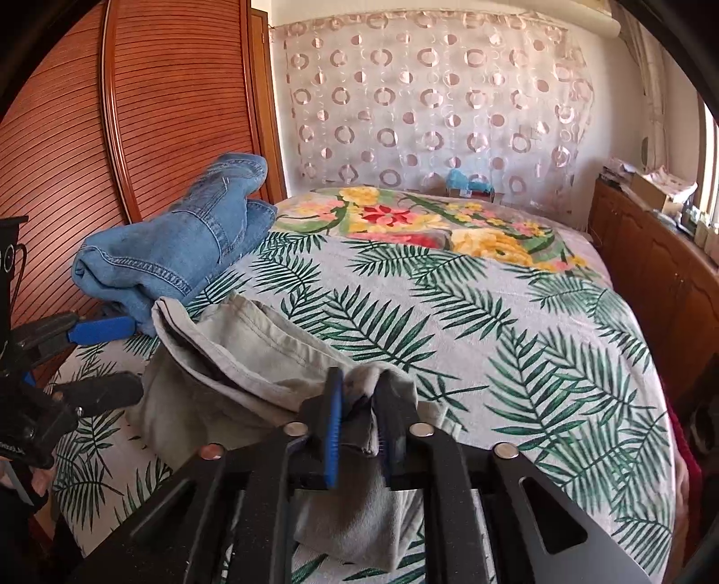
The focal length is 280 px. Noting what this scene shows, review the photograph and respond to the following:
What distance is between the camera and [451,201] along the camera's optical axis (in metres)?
1.28

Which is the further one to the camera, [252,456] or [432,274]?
[432,274]

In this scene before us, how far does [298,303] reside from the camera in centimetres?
30.5

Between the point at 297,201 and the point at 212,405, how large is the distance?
132.5cm

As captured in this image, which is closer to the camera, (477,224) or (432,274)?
(432,274)

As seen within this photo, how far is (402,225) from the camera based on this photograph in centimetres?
107.3

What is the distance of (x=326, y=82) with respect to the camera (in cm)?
153.9

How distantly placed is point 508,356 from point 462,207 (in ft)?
3.90

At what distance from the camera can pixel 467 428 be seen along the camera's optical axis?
18.1 centimetres

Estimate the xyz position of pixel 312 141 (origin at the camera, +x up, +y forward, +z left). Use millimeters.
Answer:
(1298, 1901, 321)

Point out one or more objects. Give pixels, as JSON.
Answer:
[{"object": "grey pants", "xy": [233, 355]}]

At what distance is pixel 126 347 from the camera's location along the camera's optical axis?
0.28 meters

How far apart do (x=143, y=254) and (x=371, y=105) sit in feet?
6.29

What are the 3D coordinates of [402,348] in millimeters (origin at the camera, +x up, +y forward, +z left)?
(-32, 245, -41)

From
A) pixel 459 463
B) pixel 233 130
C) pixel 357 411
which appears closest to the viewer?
pixel 459 463

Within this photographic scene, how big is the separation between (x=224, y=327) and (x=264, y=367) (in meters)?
0.04

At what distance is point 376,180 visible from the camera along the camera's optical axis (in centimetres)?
196.0

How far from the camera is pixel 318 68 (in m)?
1.48
